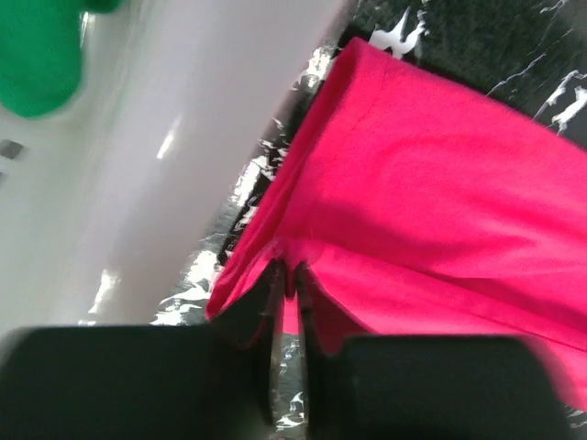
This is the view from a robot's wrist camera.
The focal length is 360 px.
Measured at the fingertips, my distance to the crimson cloth at x=431, y=206 is 84 millimetres.
